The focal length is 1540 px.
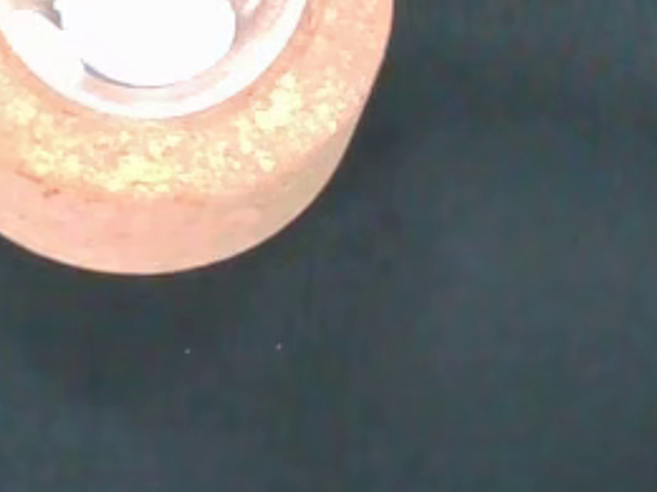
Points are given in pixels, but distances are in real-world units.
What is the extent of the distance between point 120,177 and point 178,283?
0.031m

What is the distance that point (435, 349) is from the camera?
254 millimetres

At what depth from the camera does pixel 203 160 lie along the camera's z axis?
9.01 inches

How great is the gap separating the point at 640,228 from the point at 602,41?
37 mm

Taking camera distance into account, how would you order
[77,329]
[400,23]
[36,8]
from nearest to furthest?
1. [36,8]
2. [77,329]
3. [400,23]

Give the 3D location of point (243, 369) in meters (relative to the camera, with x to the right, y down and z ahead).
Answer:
(-0.014, 0.020, 0.247)

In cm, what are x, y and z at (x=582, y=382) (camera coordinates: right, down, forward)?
(4.2, 2.3, 25.7)

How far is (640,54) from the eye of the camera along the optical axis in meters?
0.283

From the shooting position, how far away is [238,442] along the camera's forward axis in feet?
0.795

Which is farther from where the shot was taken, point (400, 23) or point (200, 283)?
point (400, 23)

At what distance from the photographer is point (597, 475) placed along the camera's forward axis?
0.825 feet

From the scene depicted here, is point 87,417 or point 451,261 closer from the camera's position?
point 87,417

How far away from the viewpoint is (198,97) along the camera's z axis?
230 millimetres

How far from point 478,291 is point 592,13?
60mm

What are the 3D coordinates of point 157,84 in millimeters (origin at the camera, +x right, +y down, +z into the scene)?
(-25, -24, 228)

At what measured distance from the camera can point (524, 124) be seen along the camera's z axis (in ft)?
0.897

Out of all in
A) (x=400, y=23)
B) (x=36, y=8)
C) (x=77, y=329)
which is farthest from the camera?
(x=400, y=23)

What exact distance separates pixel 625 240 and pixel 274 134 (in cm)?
7.1

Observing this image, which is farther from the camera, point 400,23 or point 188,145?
point 400,23

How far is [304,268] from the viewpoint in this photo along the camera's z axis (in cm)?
25.6

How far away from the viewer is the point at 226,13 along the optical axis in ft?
0.751

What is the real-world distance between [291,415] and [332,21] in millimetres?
63
